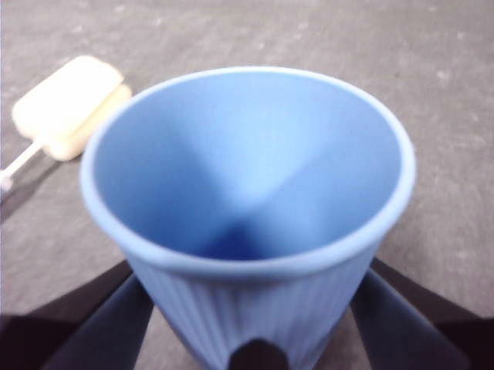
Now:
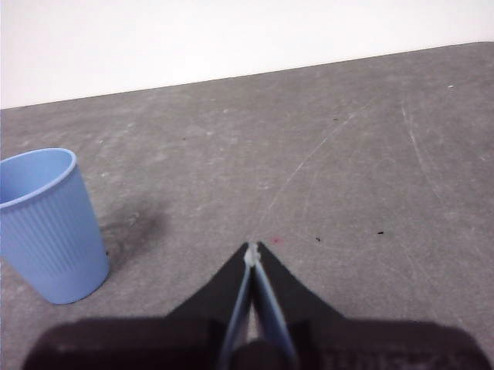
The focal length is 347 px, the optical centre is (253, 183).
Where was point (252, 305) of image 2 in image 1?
on the gripper
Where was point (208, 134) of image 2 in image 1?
[441, 77]
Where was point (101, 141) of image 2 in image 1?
[262, 45]
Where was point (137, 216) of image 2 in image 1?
hidden
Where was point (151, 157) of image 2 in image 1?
hidden
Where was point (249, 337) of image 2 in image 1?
out of view
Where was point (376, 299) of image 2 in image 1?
out of view
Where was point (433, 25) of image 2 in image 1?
out of view
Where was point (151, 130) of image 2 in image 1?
[338, 44]
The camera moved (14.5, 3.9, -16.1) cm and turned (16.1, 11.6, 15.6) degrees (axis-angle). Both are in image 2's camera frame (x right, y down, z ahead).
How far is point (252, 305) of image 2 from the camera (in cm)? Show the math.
Same point in image 1: it moves with the camera, so can't triangulate
Depth ~ 12.6 cm
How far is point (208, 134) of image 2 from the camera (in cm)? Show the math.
Same point in image 1: (441, 77)
Lens distortion: small
With the camera's turn undone = (441, 77) rotated by (-16.1, -11.6, -15.6) degrees = (333, 149)
Disparity in x = 333 - 208 = 125 px
Pixels from centre = 333 - 253 = 80 px
Depth = (focal length * move right - pixels from centre * move ahead) / disparity = (347 * 14.5 - 80 * (-16.1)) / 125 = (5031.5 - (-1288)) / 125 = 6319.5 / 125 = 50.6 cm
